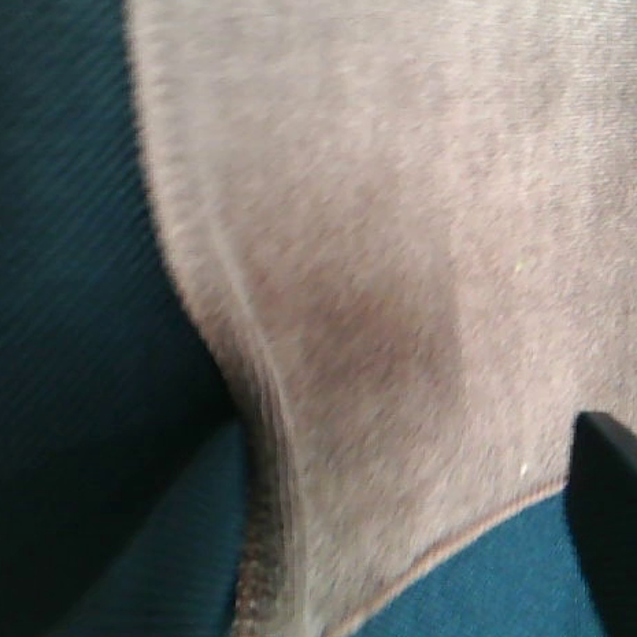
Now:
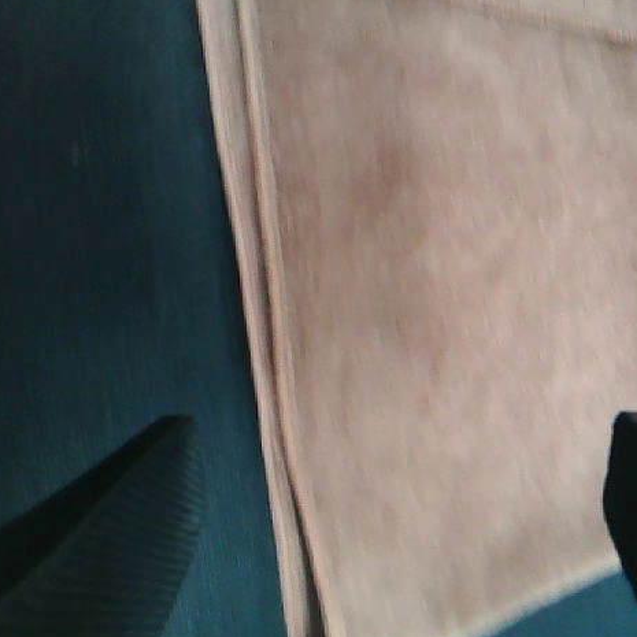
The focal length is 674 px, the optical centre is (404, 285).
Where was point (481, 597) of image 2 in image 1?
out of view
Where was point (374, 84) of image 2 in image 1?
out of view
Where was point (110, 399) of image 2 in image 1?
out of view
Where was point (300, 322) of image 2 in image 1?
out of view
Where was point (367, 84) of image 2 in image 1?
out of view
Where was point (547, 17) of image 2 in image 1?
out of view
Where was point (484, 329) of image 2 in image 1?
out of view
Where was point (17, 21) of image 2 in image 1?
out of view
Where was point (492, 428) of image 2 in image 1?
out of view
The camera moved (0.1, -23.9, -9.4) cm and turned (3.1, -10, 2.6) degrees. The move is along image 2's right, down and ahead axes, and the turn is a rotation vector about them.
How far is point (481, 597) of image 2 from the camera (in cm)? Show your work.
Match in image 1: out of view, so can't triangulate
Estimated depth ≈ 22.2 cm
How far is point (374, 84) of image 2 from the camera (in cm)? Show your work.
Match in image 1: out of view, so can't triangulate
Estimated depth ≈ 18.9 cm
